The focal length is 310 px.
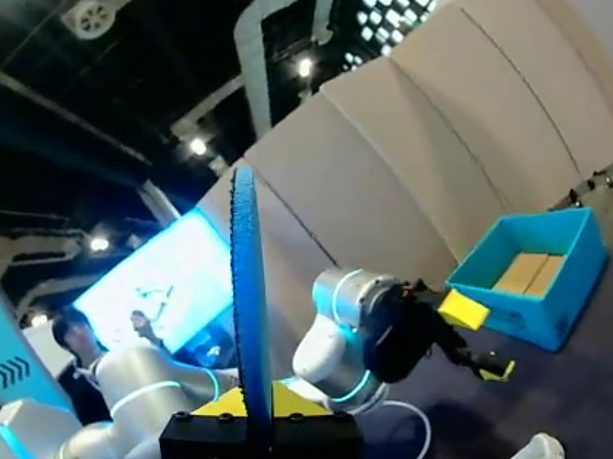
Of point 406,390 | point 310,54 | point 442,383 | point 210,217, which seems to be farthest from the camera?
point 310,54

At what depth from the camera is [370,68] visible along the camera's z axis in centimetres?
204.3

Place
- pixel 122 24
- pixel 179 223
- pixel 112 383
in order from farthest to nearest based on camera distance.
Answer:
pixel 122 24 > pixel 179 223 > pixel 112 383

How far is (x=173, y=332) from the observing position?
5.424ft

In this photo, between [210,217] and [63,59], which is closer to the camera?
[210,217]

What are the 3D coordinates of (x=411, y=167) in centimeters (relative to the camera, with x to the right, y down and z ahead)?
(69.8, -41.7, 194.6)

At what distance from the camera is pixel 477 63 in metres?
1.856

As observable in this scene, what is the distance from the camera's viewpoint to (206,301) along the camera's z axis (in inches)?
70.51

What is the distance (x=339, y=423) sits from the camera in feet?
0.260

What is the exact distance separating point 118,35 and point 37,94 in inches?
48.81

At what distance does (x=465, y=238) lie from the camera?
1.970m

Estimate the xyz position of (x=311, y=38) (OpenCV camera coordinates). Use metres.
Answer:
(0.222, -3.642, 5.090)

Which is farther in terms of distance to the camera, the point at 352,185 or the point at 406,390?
the point at 352,185

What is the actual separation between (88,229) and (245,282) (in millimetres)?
6152

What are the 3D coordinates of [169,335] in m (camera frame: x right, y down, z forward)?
(-0.814, 0.624, 1.638)

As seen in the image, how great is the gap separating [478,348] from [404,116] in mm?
1771

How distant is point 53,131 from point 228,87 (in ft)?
10.002

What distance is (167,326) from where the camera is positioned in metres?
1.651

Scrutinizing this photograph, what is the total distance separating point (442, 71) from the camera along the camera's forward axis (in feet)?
6.553

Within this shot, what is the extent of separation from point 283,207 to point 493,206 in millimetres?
1629

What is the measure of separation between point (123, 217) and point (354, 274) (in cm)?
570.5

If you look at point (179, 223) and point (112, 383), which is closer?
point (112, 383)

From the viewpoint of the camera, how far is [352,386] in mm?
463
